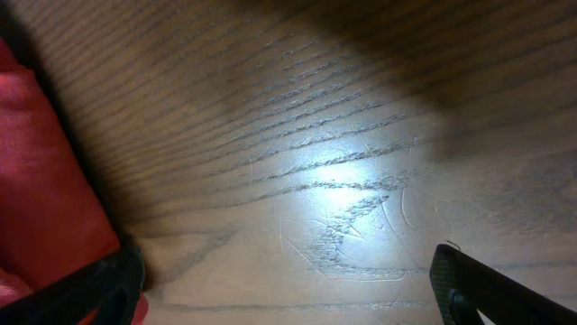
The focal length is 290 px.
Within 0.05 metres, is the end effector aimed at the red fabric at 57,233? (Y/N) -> N
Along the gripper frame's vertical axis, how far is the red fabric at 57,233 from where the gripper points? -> The gripper should go 2.7 centimetres down.
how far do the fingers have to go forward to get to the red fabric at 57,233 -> 5.1 centimetres in the pointing direction.
